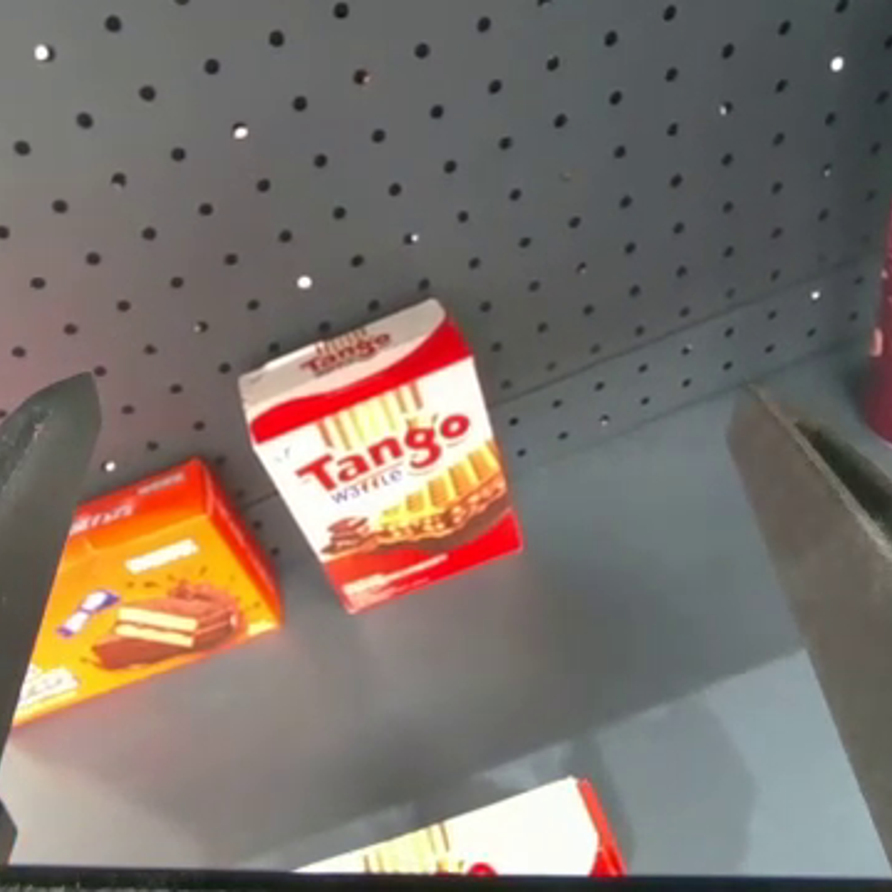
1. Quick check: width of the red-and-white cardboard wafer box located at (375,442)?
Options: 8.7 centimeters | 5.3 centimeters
8.7 centimeters
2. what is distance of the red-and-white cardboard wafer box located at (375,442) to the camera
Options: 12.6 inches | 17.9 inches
12.6 inches
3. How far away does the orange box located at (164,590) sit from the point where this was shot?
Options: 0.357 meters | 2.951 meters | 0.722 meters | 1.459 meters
0.357 meters
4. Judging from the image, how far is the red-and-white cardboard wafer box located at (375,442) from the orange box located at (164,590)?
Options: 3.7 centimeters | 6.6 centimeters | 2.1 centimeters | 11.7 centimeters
11.7 centimeters
